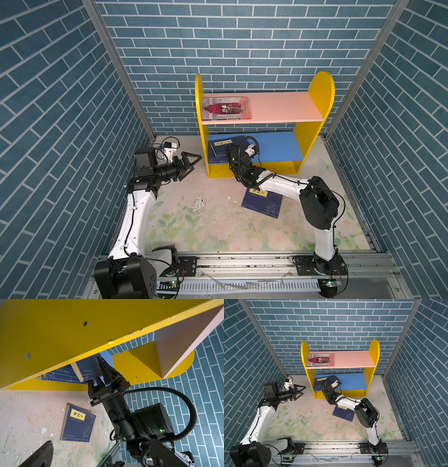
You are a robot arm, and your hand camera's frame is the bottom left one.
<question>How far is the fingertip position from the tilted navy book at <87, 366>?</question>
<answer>16.5 cm.</answer>
